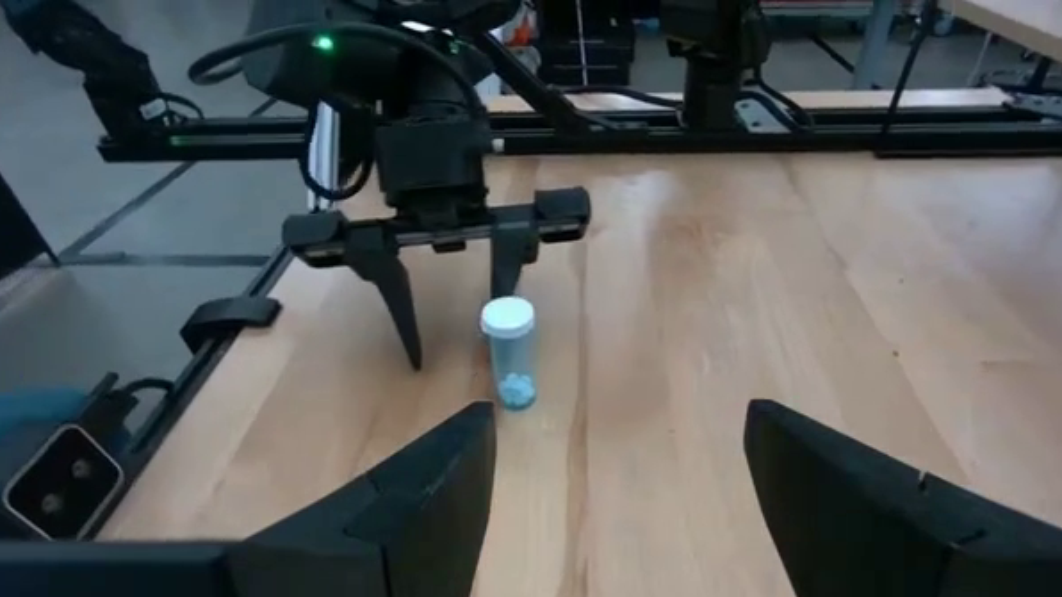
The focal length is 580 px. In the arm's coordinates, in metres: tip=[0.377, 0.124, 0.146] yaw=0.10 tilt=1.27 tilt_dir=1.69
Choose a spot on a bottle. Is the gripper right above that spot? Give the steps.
Bottle: at (510, 350)
Spot straight below the gripper: below the picture
Gap right in the picture ≈ -0.045 m
Gap up in the picture ≈ 0.150 m
Picture right, in the arm's axes = (cos(yaw), sin(yaw)) = (cos(0.10), sin(0.10)) = (0.995, 0.100)
Picture up, in the arm's axes = (-sin(yaw), cos(yaw)) = (-0.100, 0.995)
Move = gap right × picture right + gap up × picture up = -0.045 × (0.995, 0.100) + 0.150 × (-0.100, 0.995) = (-0.060, 0.145) m
New position = tip + move = (0.377, 0.124) + (-0.060, 0.145) = (0.317, 0.269) m
Distance to move = √((-0.060)² + 0.145²) = 0.157 m
Lined up (within 0.02 m)? 0.157 ≥ 0.02, so no
